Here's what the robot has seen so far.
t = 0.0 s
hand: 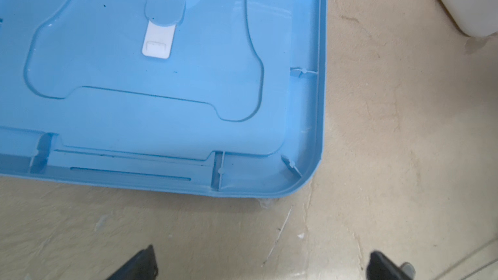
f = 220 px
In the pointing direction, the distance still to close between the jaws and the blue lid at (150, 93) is 9 cm.
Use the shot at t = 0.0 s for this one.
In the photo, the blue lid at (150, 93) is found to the left of the gripper.
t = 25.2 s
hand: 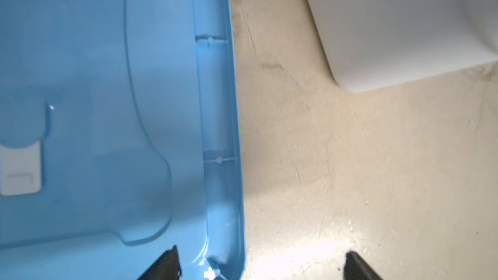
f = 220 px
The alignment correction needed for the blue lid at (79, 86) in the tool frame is 11 cm to the left and 6 cm up.
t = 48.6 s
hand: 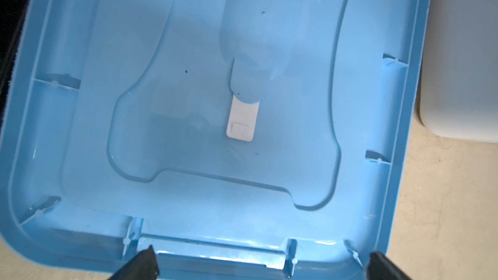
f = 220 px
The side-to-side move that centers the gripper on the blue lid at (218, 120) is 3 cm to the left.
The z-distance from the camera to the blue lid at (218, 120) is 15 cm.
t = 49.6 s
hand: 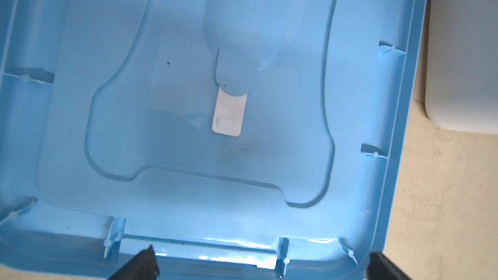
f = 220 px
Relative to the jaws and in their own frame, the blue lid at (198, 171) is 4 cm to the left, 1 cm up and 6 cm forward.
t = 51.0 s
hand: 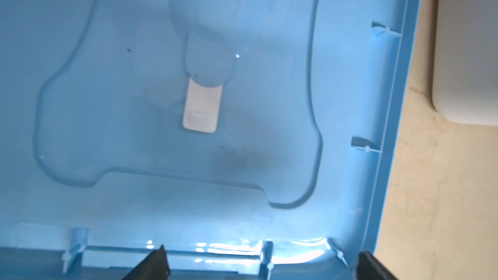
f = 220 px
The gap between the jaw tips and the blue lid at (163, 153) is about 8 cm.
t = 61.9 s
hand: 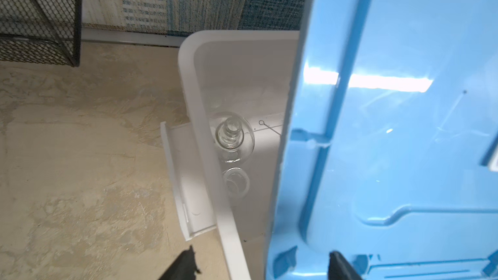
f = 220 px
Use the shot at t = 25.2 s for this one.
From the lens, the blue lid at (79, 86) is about 13 cm away.
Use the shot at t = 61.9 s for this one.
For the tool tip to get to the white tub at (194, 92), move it 5 cm to the left, 4 cm up and 12 cm forward.
